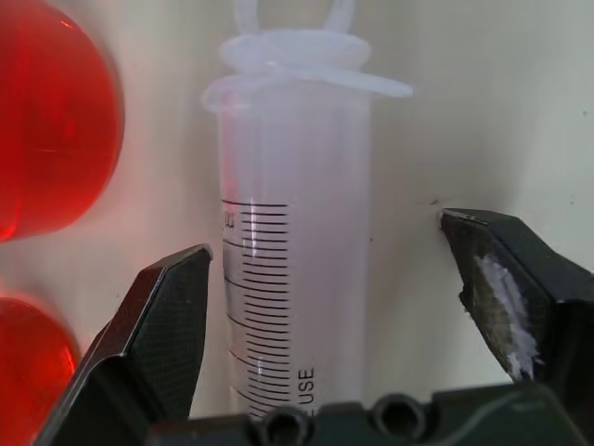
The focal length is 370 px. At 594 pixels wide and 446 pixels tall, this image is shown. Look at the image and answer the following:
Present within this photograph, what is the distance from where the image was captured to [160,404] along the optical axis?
66mm

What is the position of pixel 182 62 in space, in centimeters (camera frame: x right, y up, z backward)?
(-3.4, 5.0, -11.3)

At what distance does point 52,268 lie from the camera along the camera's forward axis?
13.8 cm

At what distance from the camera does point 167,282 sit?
78 millimetres

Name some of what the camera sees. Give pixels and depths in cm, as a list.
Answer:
- syringe (292, 280): 8.6 cm

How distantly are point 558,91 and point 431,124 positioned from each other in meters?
0.031

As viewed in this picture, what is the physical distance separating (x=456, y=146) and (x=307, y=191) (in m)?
0.042

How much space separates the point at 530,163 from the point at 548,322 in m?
0.048

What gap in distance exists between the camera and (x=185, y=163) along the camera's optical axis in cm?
11.7

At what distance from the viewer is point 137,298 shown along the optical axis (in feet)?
0.234

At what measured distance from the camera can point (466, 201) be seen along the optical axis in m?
0.096

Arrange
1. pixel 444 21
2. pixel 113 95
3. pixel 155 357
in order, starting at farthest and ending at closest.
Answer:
pixel 113 95 → pixel 444 21 → pixel 155 357

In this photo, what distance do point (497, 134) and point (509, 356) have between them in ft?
0.177

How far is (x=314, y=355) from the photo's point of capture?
9.0 centimetres

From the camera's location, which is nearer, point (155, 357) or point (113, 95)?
point (155, 357)

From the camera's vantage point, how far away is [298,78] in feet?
0.277

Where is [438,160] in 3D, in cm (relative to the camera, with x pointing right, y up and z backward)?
(3.9, 1.7, -9.5)

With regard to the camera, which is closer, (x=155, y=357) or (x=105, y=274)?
(x=155, y=357)
